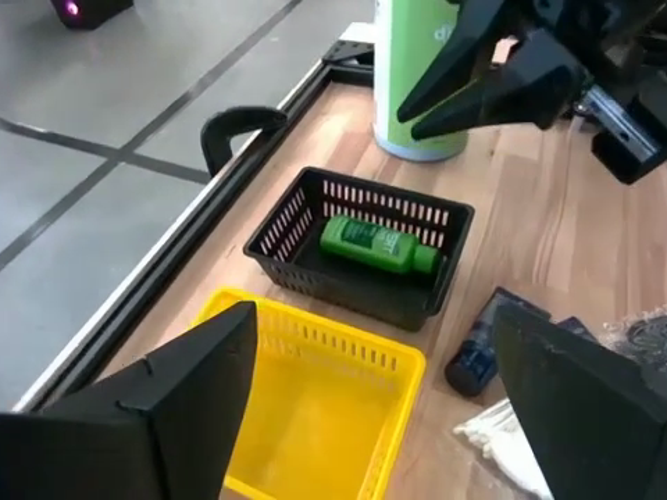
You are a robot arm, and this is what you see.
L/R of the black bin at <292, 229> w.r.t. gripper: left
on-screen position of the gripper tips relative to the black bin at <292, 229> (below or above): below
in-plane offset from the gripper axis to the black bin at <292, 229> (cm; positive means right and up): [-4.9, -6.1]
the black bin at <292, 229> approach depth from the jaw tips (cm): 28.5
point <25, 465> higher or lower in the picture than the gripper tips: lower
